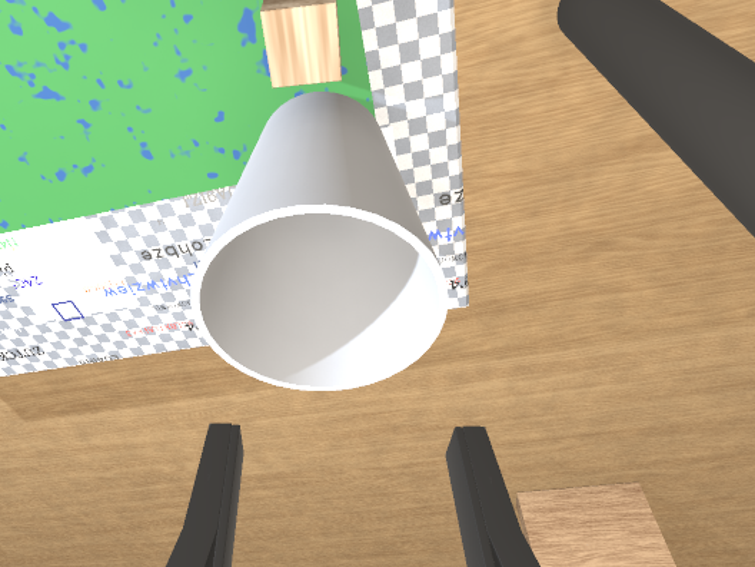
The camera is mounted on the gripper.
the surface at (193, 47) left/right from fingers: left by 6.1 centimetres
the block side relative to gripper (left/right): left
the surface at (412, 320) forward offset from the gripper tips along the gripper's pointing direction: 6.8 centimetres
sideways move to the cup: left by 0.5 centimetres
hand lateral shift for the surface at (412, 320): right by 2.9 centimetres
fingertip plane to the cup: 12.0 centimetres
